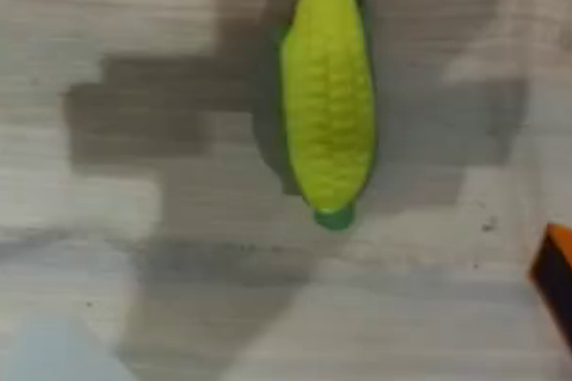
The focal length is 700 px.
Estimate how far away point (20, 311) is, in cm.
29.9
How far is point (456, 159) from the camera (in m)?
0.29
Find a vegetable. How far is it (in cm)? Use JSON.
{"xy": [328, 90], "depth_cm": 23.8}
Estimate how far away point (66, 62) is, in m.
0.26
